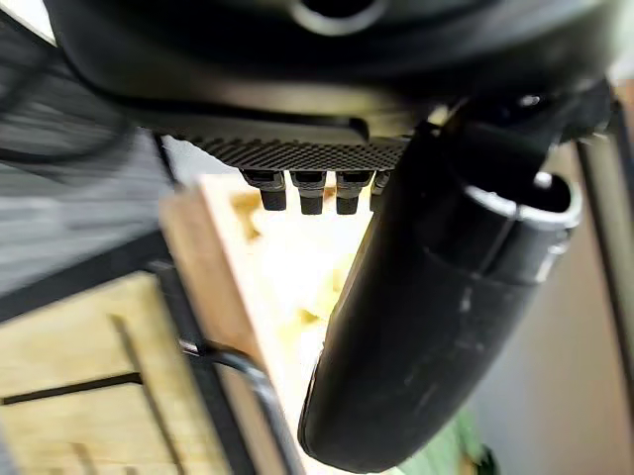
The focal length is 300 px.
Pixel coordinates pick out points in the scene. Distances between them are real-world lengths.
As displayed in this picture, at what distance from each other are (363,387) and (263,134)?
0.061 meters

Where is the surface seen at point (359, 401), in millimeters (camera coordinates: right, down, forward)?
(6, 37, 72)

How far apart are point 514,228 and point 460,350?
27mm

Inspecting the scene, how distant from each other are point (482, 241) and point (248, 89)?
0.150 ft

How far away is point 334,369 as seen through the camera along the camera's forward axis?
0.239 feet

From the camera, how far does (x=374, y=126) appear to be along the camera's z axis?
0.060 m

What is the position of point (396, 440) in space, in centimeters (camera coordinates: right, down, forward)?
(1.6, 4.9, 7.7)

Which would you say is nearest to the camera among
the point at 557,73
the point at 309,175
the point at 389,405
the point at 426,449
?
the point at 557,73

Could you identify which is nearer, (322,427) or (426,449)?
(322,427)

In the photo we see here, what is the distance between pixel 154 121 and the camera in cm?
6.0

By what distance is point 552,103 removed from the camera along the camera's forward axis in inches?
1.92

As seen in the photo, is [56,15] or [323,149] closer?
[56,15]

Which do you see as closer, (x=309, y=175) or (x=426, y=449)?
(x=309, y=175)

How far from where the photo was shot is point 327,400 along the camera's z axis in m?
0.077

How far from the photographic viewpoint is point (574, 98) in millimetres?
48

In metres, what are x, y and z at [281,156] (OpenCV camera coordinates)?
(-0.014, -0.025, 0.083)

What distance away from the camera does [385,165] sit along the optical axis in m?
0.086

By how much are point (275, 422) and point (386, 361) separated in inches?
9.40

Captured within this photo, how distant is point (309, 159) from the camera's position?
3.33 inches

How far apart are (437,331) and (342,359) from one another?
0.078ft

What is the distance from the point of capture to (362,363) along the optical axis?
6.7 centimetres

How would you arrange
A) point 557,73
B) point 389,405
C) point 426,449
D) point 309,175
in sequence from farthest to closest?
1. point 426,449
2. point 309,175
3. point 389,405
4. point 557,73

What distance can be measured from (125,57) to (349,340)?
66 millimetres
